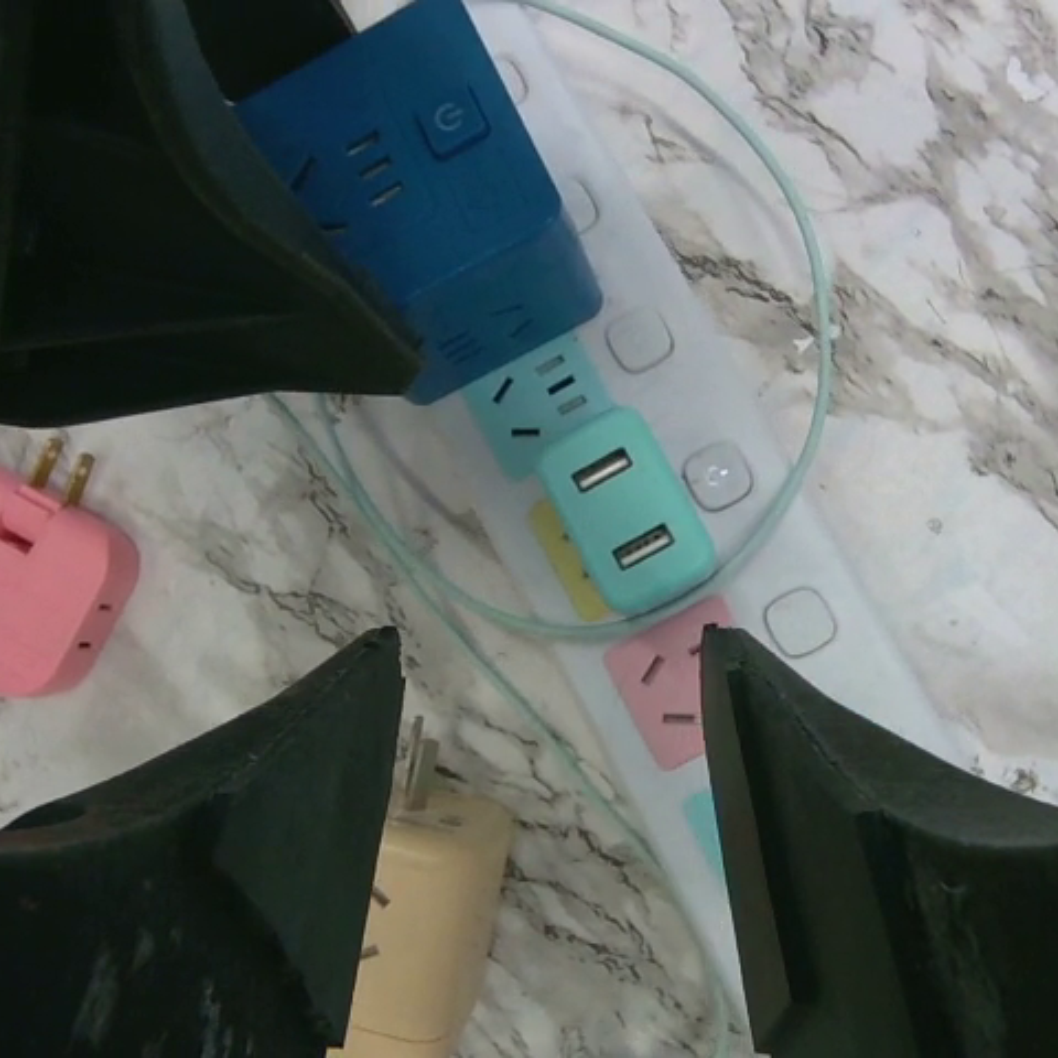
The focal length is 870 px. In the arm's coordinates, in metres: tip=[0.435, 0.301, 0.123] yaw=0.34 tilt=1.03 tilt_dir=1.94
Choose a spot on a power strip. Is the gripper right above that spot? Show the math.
Power strip: at (790, 563)
Going straight down, the gripper lands at: (589, 659)
Offset right in the image ≈ 0.057 m
Offset up in the image ≈ 0.027 m
Image right, in the arm's axes = (cos(yaw), sin(yaw)) = (cos(0.34), sin(0.34)) = (0.943, 0.333)
Image up, in the arm's axes = (-sin(yaw), cos(yaw)) = (-0.333, 0.943)
Move = offset right * image right + offset up * image up = 0.057 * (0.943, 0.333) + 0.027 * (-0.333, 0.943) = (0.045, 0.044) m
Target = tip + move = (0.435, 0.301) + (0.045, 0.044) = (0.480, 0.345) m
Length of the move = sqrt(0.045^2 + 0.044^2) = 0.063 m
Lined up (within 0.02 m)? 0.063 >= 0.02, so no
